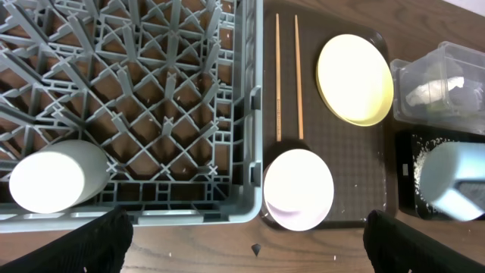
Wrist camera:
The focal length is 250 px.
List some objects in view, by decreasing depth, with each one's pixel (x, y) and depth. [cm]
yellow bowl: [354, 80], 49.3 cm
black tray: [410, 143], 48.1 cm
dark brown tray: [355, 156], 46.9 cm
clear plastic container: [443, 88], 44.6 cm
pink bowl: [298, 186], 40.9 cm
gray dish rack: [170, 92], 33.3 cm
white cup: [61, 176], 22.4 cm

